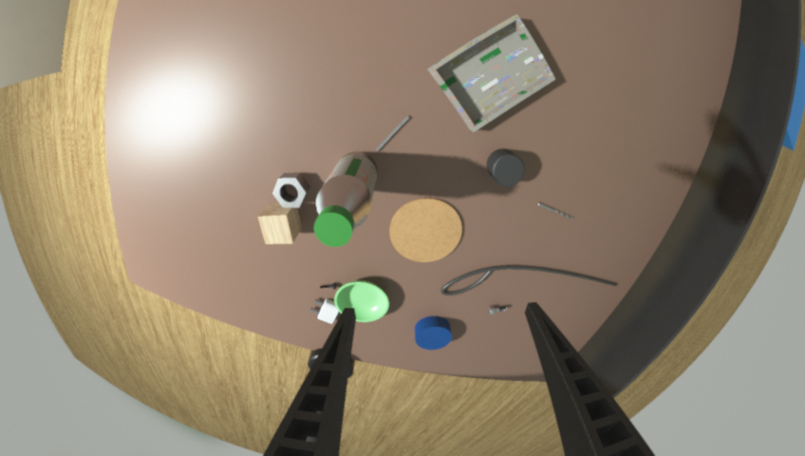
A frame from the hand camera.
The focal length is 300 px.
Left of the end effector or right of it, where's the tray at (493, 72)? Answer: Pretty sure it's right.
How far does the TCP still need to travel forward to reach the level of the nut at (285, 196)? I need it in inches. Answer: About 10.4 in.
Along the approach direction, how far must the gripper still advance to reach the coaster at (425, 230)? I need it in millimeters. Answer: Roughly 274 mm.
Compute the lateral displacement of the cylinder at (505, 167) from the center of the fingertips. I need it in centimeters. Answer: 10.2 cm to the right, roughly.
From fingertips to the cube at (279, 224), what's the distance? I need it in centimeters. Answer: That's about 30.4 cm.
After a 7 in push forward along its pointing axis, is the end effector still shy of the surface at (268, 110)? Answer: Yep.
